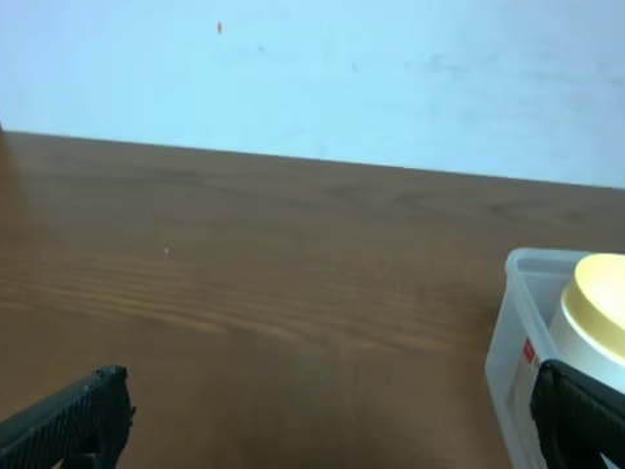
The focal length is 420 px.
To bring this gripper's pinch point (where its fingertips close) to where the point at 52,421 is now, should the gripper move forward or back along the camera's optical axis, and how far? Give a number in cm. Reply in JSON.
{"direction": "back", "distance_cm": 2.4}

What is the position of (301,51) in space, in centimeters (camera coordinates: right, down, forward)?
(-1.4, -23.5, 54.4)

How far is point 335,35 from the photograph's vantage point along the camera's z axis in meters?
0.528

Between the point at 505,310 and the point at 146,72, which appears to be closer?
the point at 505,310

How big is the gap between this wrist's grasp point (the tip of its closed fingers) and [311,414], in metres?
0.197

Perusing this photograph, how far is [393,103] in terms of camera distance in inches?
22.15

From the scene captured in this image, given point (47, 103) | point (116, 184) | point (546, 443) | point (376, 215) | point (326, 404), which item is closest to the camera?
point (546, 443)

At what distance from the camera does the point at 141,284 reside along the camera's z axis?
37.4 cm

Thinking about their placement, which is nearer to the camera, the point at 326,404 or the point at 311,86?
the point at 326,404

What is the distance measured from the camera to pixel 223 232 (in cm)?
44.9

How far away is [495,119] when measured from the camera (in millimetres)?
557

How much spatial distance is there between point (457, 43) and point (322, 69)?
0.562ft

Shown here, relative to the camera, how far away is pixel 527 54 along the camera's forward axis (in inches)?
20.12

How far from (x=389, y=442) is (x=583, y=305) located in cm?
13.9

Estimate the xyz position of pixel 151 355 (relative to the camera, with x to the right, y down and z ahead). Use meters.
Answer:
(-0.117, 0.088, 0.310)

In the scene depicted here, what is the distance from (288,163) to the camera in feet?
1.991

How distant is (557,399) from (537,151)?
1.883 ft

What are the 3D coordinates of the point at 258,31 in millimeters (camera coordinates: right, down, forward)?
(-68, -257, 538)

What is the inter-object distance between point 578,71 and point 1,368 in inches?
25.94

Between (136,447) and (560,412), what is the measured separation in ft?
0.805

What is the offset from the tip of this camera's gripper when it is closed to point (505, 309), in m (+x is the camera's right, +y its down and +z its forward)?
(0.119, 0.013, 0.164)

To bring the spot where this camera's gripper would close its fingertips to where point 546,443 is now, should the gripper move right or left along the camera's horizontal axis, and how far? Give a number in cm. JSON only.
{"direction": "right", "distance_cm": 4.8}

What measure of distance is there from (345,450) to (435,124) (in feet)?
1.467

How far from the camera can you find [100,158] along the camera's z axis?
0.592 meters

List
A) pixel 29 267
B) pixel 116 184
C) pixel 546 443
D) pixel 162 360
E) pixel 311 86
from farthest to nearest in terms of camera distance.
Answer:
pixel 311 86, pixel 116 184, pixel 29 267, pixel 162 360, pixel 546 443

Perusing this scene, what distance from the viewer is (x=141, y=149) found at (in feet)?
2.053
